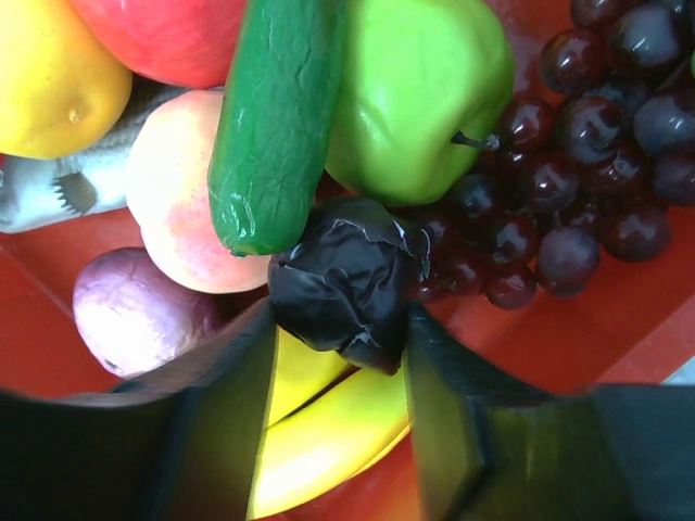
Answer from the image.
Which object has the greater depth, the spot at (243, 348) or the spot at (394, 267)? The spot at (394, 267)
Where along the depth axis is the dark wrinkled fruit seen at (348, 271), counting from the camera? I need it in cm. Approx. 12.3cm
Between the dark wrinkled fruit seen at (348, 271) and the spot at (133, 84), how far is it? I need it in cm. Approx. 13.6cm
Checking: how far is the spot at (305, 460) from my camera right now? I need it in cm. Approx. 16.5cm
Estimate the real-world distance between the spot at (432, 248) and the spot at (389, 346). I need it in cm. Approx. 5.6cm
